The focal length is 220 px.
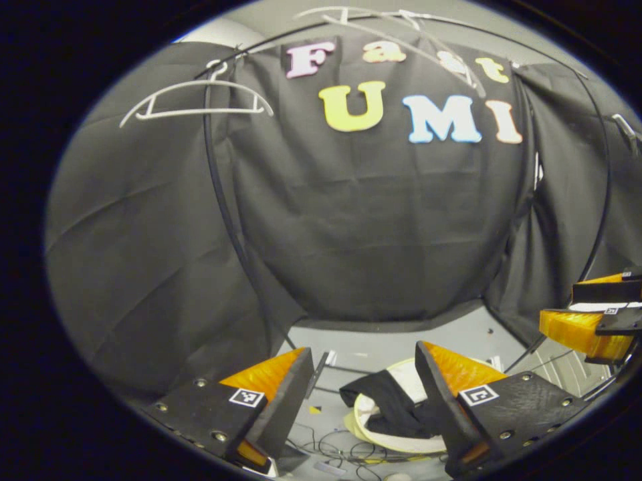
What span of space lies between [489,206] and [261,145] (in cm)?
124.2

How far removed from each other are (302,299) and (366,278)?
1.478ft

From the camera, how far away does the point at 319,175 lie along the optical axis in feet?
3.287

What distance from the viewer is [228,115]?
0.948 metres

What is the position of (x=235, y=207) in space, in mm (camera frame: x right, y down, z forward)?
(-485, -206, 1115)

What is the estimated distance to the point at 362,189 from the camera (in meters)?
0.976

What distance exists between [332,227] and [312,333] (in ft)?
2.441

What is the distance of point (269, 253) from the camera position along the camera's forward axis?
1.213 m

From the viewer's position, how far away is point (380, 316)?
1.198m

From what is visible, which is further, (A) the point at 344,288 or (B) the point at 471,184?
(A) the point at 344,288

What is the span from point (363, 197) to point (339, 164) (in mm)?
219

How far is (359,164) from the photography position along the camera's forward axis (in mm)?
939

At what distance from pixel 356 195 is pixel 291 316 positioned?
97.5 centimetres

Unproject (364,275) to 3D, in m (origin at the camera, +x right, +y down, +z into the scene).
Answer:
(0.231, 0.218, 1.129)

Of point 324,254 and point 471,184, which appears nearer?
point 471,184

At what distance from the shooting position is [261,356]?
1097 millimetres

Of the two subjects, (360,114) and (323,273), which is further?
(323,273)

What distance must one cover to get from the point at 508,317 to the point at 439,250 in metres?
0.620

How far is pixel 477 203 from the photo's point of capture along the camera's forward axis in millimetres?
842

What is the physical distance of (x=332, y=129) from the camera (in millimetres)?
906

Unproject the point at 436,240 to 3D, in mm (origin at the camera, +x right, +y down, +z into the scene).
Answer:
(576, -3, 961)
